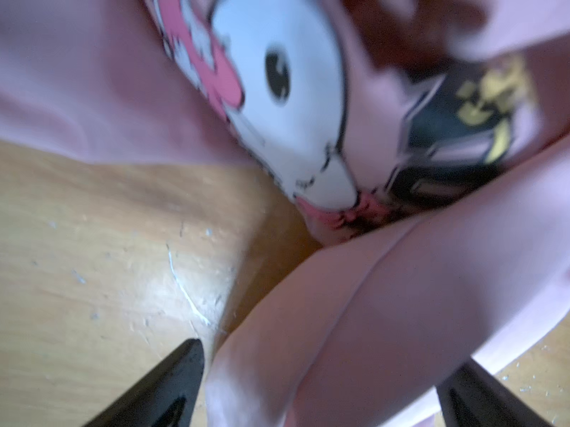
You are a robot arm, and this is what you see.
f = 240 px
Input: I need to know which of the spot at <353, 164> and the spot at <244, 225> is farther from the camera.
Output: The spot at <244, 225>.
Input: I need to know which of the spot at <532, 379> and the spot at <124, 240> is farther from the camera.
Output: The spot at <532, 379>.
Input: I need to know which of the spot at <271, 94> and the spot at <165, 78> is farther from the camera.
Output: The spot at <165, 78>.
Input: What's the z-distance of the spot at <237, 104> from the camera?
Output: 9.3cm.
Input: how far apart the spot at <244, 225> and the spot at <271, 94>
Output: 9.1cm.
